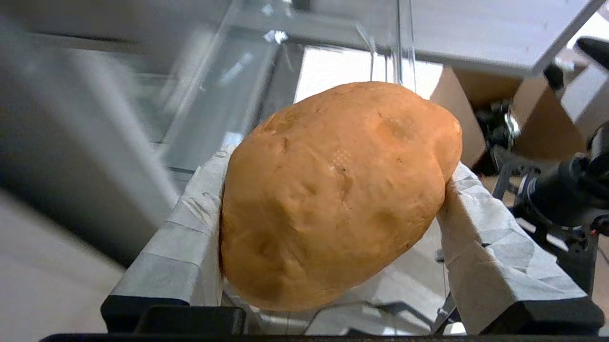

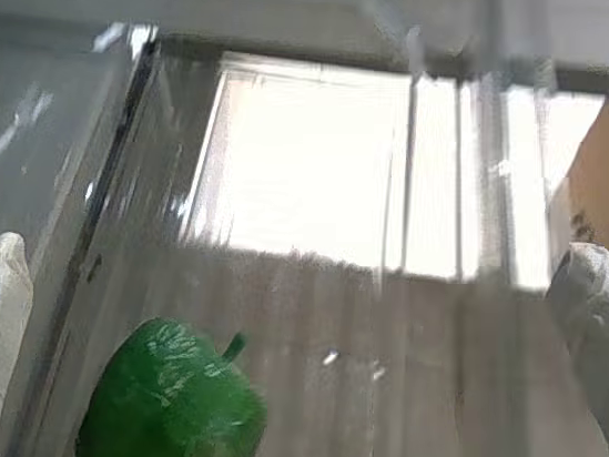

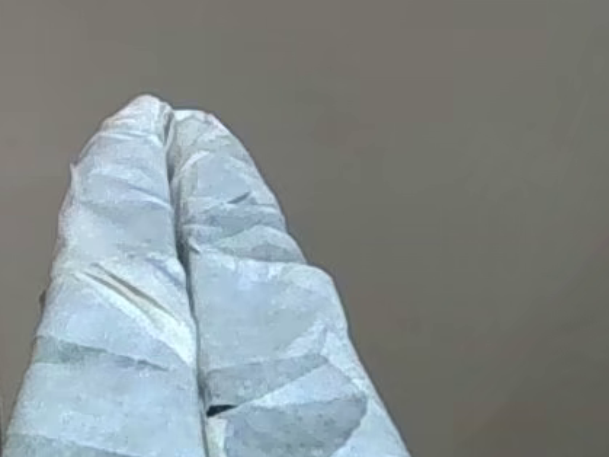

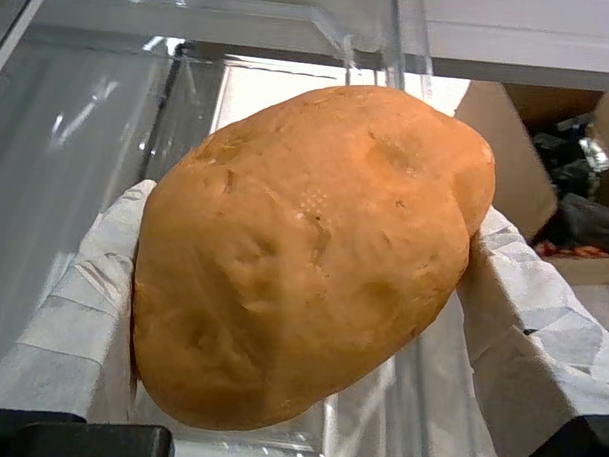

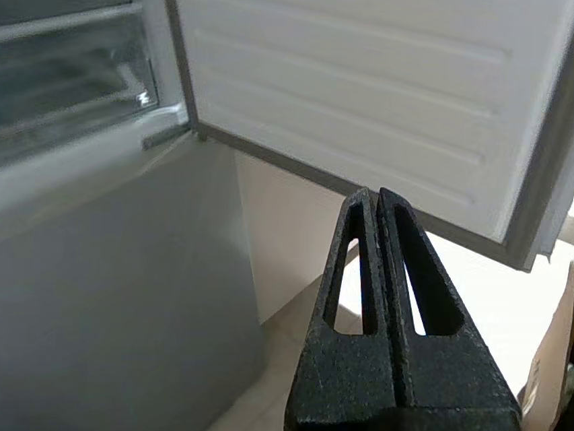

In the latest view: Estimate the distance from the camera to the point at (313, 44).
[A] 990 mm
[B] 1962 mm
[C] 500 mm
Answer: [C] 500 mm
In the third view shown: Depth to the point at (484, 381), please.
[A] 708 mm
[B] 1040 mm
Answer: [A] 708 mm
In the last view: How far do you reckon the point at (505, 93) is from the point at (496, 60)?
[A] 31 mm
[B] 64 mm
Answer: [A] 31 mm
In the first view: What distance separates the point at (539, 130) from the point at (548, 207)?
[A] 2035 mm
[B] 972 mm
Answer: [B] 972 mm
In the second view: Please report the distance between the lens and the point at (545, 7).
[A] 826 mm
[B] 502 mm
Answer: [B] 502 mm
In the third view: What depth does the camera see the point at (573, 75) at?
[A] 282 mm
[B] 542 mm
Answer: [B] 542 mm
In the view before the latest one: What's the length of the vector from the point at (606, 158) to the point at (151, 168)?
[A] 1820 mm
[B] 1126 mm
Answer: [B] 1126 mm
